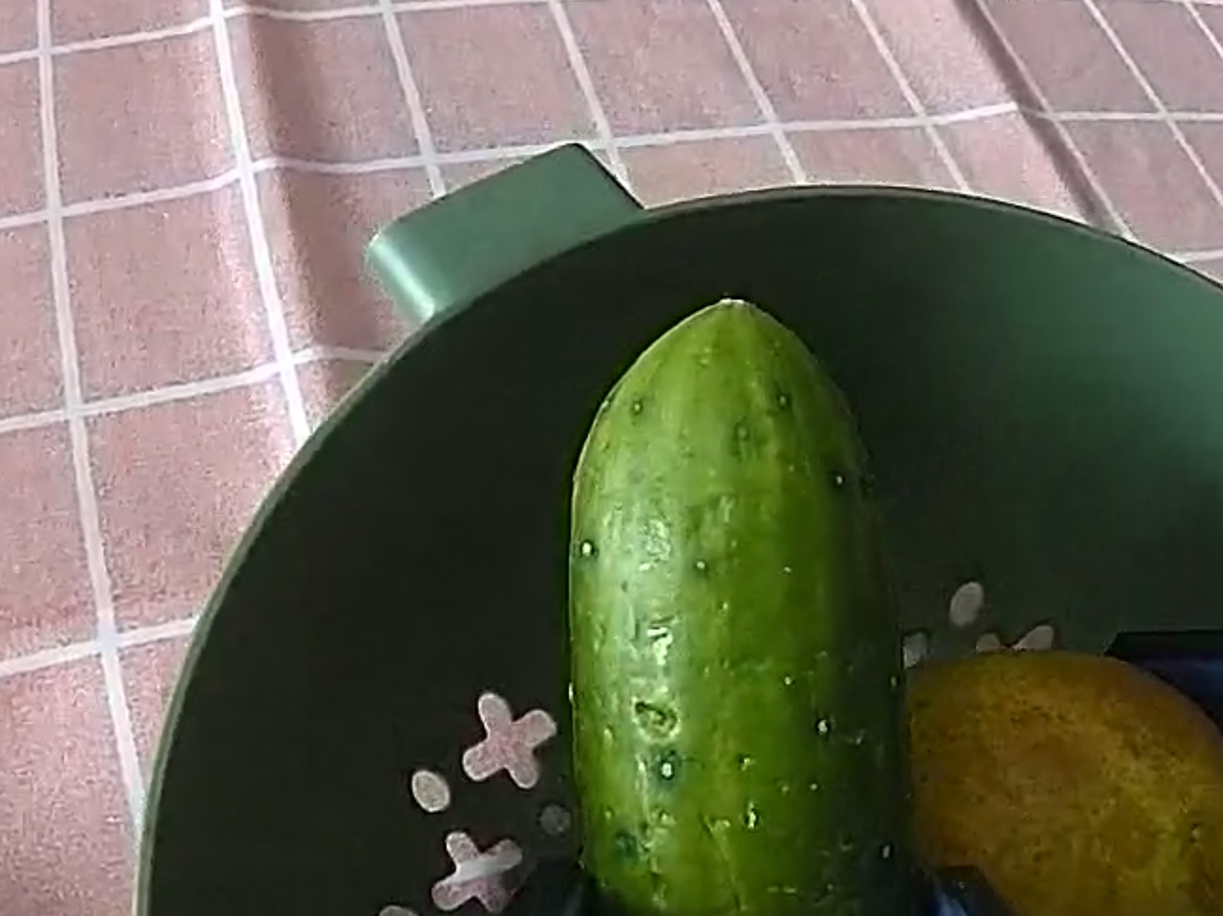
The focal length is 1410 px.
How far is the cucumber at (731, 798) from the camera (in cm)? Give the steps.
Actual span ≈ 3.1 cm
Edge pixels: (582, 813), (906, 781)
Span in pixels = sqrt((906 - 582)^2 + (813 - 781)^2) = 326 px
Distance from the camera = focal length * actual span / span in pixels = 1410 * 3.1 / 326 = 13.4 cm
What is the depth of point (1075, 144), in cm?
33.2
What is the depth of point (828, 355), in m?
0.199
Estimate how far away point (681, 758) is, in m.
0.127
